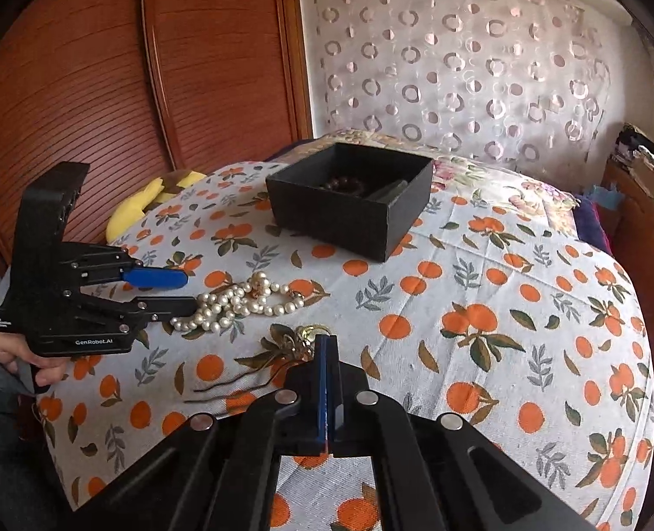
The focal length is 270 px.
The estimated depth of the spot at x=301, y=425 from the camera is 0.069m.
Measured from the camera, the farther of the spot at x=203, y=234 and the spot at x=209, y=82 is the spot at x=209, y=82.
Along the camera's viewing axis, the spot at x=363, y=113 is 1.947m out.
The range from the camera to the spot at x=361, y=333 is 0.174m.
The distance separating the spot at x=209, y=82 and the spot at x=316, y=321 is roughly 1.052m.
